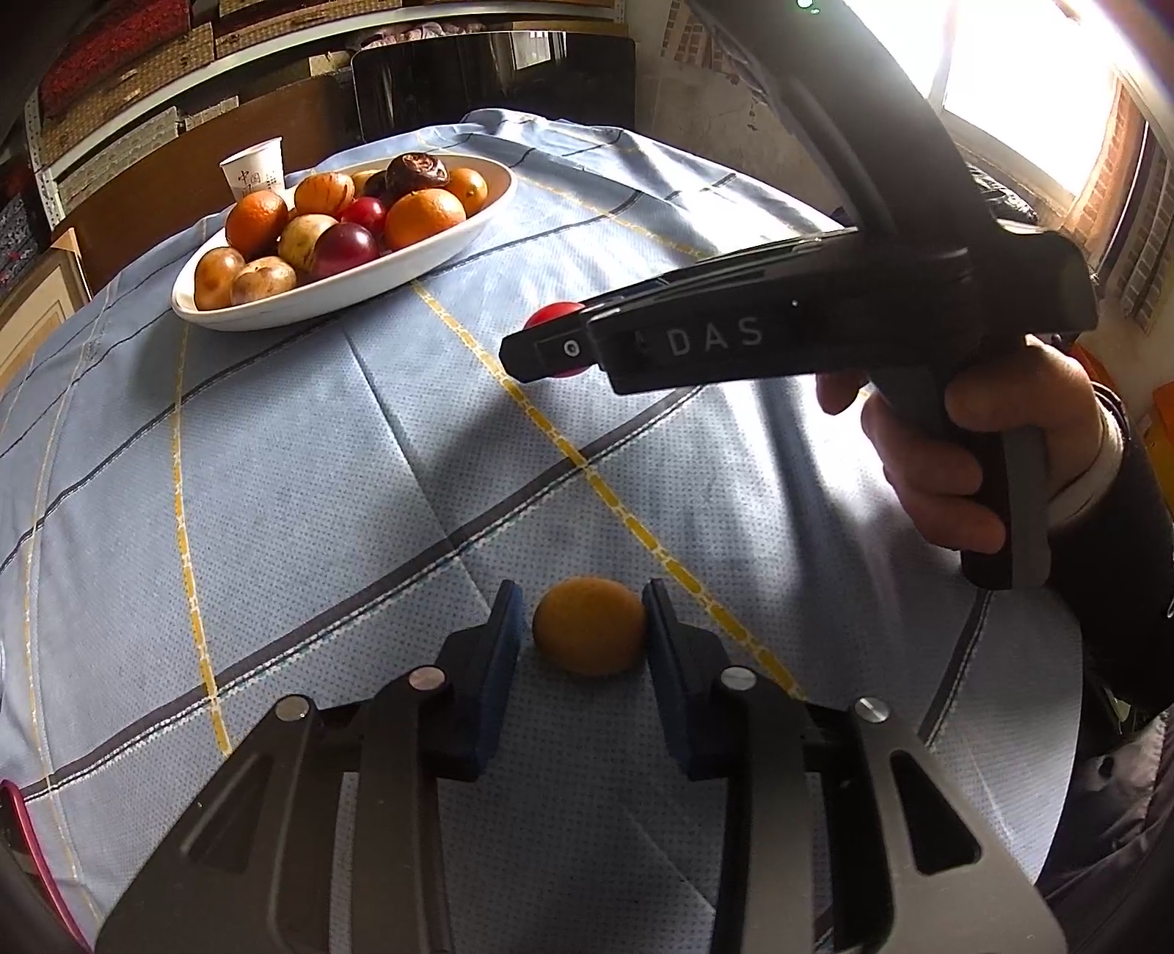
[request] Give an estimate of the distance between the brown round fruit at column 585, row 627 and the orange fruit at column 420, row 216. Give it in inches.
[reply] 8.6
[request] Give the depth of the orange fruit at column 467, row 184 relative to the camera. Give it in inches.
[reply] 9.4
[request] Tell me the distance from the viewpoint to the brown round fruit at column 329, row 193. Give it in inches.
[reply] 7.8
